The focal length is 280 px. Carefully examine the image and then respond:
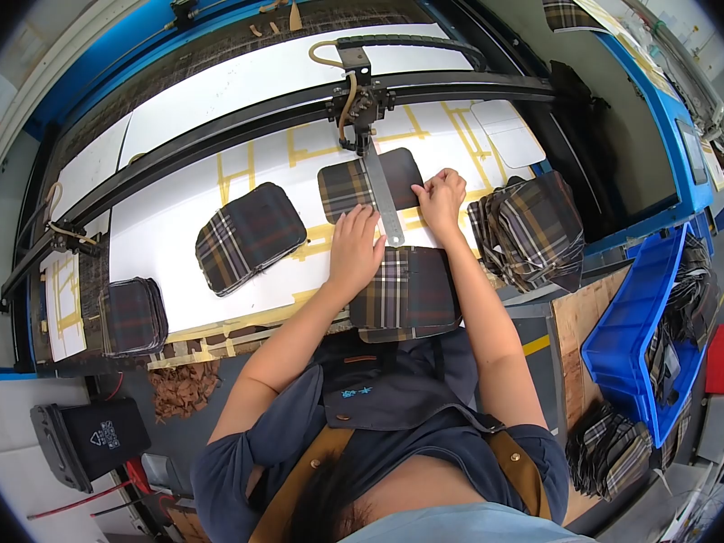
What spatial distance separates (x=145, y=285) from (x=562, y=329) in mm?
885

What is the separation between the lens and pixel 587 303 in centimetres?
50.5

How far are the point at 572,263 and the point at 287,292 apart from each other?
0.534 metres

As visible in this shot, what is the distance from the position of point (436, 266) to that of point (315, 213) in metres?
0.243

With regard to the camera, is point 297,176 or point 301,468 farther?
point 297,176

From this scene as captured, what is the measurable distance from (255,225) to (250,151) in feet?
0.670

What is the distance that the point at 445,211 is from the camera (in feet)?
1.490

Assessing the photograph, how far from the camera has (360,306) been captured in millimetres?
479

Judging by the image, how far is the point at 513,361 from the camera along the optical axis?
357mm

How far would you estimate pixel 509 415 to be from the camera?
28.3cm

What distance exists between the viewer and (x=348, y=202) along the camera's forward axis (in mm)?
516

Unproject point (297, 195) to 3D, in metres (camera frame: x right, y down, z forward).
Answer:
(-0.126, -0.147, 0.519)

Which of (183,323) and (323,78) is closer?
(183,323)

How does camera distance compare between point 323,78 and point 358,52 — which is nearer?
point 358,52

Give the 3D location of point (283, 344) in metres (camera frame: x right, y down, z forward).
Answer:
(-0.121, 0.112, 0.405)

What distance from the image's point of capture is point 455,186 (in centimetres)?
47.7

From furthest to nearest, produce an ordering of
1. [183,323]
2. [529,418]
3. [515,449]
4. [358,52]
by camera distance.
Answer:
1. [183,323]
2. [358,52]
3. [529,418]
4. [515,449]

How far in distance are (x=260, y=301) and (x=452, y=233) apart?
1.175 ft

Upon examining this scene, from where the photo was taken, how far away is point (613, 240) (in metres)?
0.369

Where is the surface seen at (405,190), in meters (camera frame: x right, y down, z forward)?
(0.083, -0.158, 0.519)

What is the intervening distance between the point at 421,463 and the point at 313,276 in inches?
14.00

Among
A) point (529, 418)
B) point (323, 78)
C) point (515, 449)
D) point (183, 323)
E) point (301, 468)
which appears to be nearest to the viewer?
point (301, 468)

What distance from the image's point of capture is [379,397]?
31.4cm
